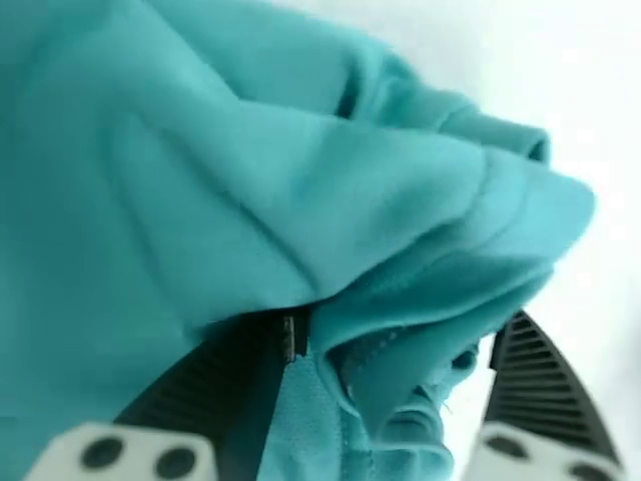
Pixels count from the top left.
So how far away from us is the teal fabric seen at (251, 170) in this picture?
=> 0.099 m
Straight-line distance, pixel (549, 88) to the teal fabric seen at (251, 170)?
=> 0.071 m
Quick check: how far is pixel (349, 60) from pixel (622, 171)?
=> 0.074 m
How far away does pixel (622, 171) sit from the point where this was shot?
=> 0.113 m
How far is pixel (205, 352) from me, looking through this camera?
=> 0.102 m
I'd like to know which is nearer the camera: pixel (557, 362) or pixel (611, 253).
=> pixel (557, 362)
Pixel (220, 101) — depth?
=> 0.097 m
